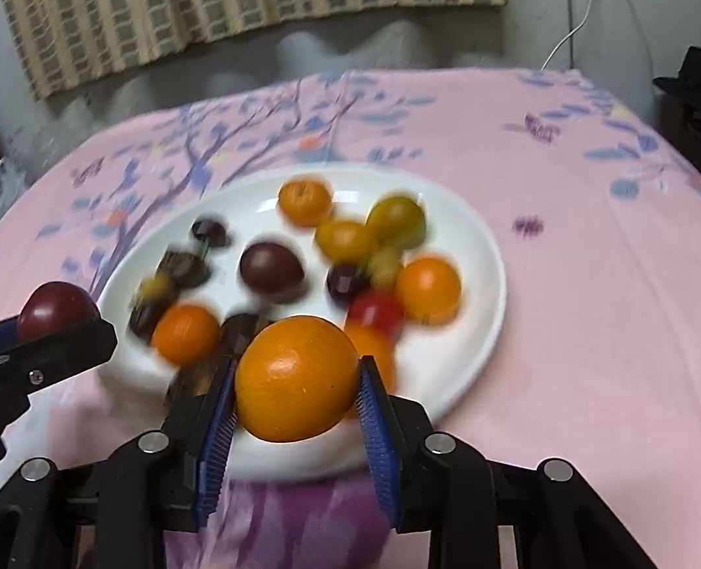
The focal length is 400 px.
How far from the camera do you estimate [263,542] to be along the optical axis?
0.151 meters

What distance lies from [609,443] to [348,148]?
1.173ft

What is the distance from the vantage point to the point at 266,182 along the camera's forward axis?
1.071 ft

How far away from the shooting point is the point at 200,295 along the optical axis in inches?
10.54

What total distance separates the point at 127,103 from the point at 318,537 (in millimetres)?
1281

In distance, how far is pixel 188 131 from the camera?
520 millimetres

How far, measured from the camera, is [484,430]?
17.9 centimetres

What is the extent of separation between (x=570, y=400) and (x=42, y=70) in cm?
146.3

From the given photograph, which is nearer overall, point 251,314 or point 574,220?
point 251,314

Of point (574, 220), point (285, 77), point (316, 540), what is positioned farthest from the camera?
point (285, 77)

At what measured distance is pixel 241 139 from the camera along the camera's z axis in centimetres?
45.8

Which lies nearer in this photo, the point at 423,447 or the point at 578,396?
the point at 423,447

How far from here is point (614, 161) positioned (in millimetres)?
317

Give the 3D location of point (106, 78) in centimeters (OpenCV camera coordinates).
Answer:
(-73.6, -63.9, 95.5)

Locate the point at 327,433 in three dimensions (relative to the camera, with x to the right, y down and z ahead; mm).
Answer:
(-9, 69, 177)

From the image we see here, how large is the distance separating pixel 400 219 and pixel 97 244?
0.298m

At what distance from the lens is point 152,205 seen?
1.248ft

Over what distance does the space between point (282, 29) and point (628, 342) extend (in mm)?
1030

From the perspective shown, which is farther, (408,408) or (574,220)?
(574,220)

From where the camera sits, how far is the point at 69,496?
0.194 feet

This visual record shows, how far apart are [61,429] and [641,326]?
1.194ft

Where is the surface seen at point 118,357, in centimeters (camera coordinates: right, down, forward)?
(-13.7, 4.6, 21.0)

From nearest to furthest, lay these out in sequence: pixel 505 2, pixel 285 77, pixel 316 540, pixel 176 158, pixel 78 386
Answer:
pixel 316 540 < pixel 78 386 < pixel 176 158 < pixel 505 2 < pixel 285 77
